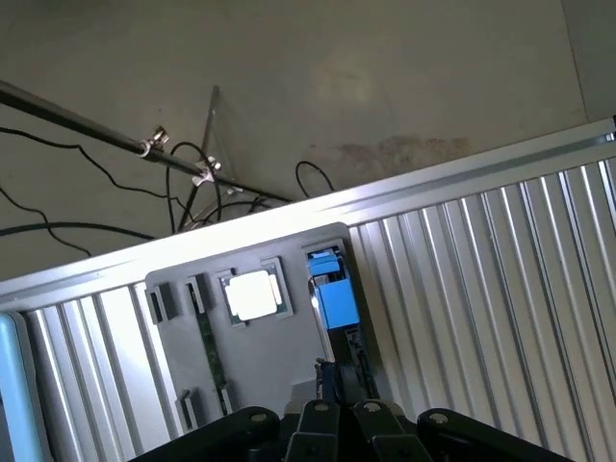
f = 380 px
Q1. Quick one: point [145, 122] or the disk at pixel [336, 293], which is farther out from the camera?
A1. point [145, 122]

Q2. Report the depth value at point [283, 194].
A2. 47.7in

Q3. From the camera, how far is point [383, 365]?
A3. 14.8in

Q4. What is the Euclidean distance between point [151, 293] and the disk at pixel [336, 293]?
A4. 8.2in

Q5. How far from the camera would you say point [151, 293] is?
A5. 13.7in

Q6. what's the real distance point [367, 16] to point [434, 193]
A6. 42.3in

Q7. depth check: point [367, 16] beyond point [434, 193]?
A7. yep

